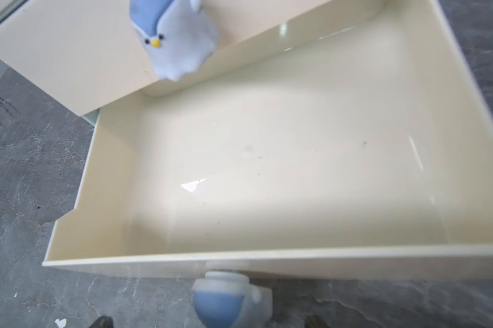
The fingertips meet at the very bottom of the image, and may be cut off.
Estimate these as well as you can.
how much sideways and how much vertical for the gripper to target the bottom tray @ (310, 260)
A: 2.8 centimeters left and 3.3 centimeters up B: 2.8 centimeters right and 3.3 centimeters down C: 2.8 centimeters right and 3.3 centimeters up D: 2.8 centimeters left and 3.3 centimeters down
C
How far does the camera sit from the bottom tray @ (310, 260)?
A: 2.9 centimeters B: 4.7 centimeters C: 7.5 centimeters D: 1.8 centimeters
C
